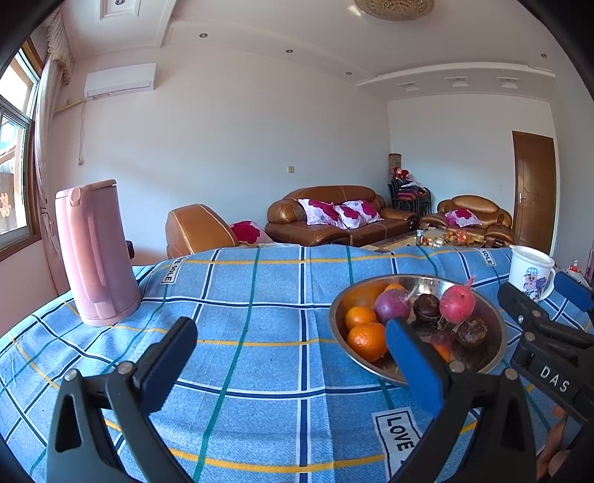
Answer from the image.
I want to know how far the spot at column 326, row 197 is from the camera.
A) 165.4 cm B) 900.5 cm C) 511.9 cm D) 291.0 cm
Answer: D
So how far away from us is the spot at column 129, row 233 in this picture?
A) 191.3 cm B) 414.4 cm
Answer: A
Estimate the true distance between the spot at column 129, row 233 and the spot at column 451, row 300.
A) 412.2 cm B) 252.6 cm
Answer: B
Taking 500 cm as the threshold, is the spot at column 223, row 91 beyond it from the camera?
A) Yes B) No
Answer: B
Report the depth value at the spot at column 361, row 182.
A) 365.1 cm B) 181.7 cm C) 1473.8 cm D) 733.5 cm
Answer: A
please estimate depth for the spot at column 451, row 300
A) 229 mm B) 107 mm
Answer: A
